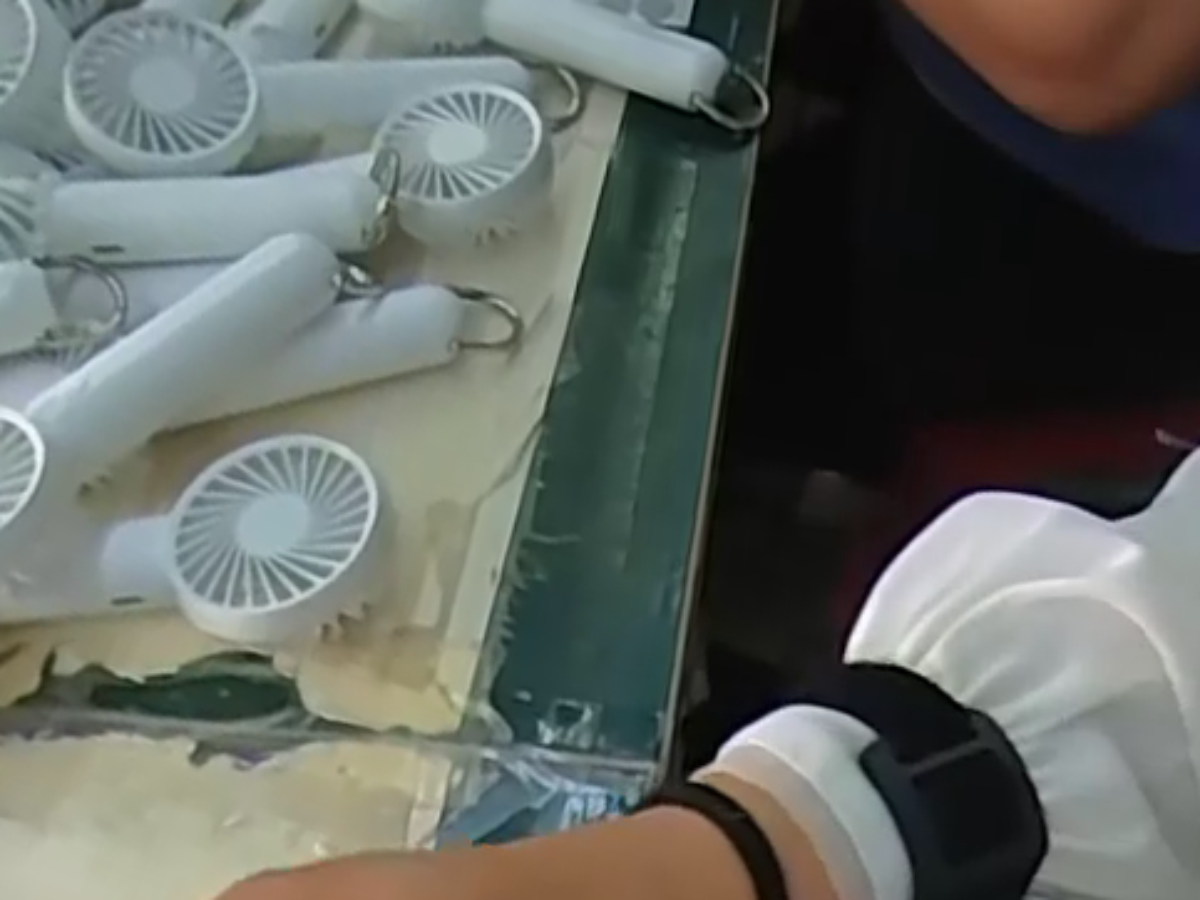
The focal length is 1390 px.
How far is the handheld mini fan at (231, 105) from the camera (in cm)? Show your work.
Endpoints: (63, 91), (531, 91)
Physical size: about 15.5 cm
Size in the image = 531 - 63 = 468 px
Depth = focal length * physical size / size in the image = 1390 * 15.5 / 468 = 46.0 cm
